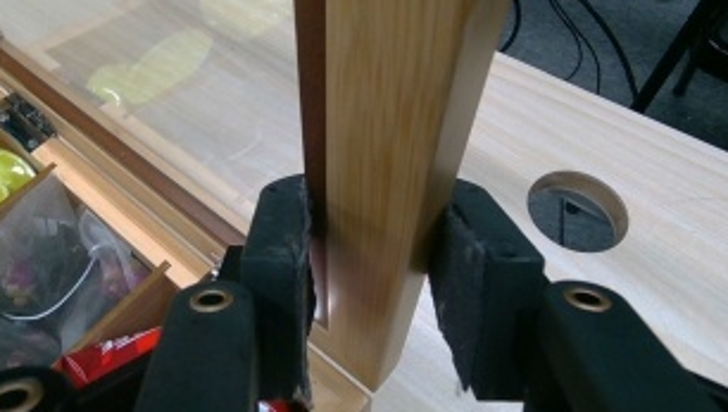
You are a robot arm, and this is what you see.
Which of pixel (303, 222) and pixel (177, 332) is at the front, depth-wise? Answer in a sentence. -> Pixel (177, 332) is in front.
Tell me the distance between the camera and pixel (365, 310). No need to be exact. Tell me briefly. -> 0.11 metres or so.
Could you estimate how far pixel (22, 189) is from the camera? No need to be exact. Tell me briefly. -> Close to 0.19 metres.
